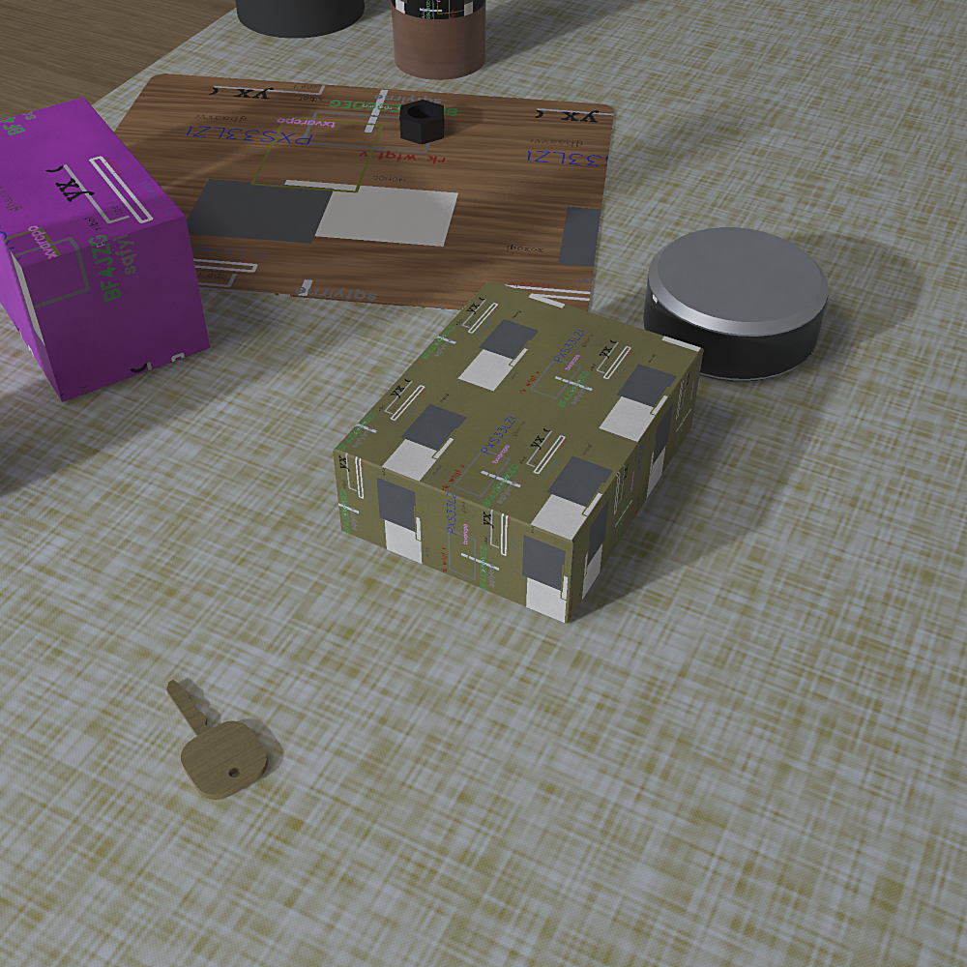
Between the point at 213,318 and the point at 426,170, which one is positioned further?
the point at 426,170

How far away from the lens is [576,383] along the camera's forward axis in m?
0.531

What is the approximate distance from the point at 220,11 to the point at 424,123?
8.233 ft

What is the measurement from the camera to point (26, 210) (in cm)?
56.8

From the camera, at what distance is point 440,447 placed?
1.651 feet

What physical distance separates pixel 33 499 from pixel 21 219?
0.124 meters

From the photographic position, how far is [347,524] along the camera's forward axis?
1.738ft

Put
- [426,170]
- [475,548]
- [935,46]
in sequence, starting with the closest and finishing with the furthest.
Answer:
1. [475,548]
2. [426,170]
3. [935,46]

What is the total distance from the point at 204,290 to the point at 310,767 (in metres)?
0.295

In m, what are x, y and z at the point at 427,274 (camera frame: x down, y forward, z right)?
(-0.108, 0.665, -0.029)

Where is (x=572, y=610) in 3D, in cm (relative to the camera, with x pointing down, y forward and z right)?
(5.0, 50.1, 3.5)

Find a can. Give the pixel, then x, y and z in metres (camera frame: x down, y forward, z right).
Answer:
(737, 301), at (-0.084, 0.592, 0.117)

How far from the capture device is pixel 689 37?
33.88 inches

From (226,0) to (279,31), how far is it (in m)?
2.408

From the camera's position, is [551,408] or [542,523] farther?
[551,408]

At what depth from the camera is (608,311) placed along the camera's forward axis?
644 mm

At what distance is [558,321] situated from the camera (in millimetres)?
561

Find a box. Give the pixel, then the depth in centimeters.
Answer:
(519,446), 50.4 centimeters

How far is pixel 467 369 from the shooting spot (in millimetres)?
537
